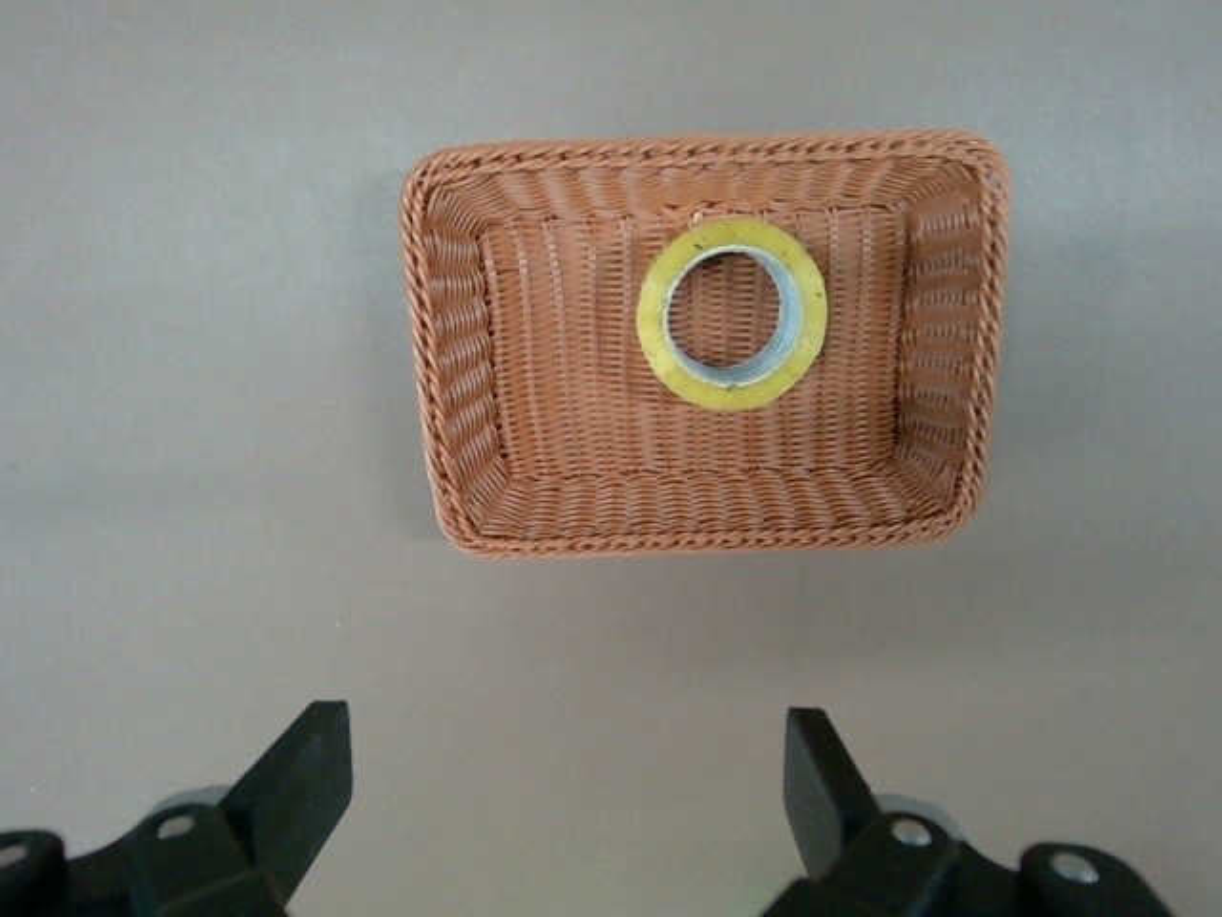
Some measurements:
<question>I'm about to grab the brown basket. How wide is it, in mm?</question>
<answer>Approximately 246 millimeters</answer>
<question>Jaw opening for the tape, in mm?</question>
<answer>Approximately 112 millimeters</answer>
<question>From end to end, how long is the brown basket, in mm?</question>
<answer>Approximately 348 millimeters</answer>
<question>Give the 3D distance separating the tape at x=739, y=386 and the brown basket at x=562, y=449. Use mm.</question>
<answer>Approximately 137 millimeters</answer>
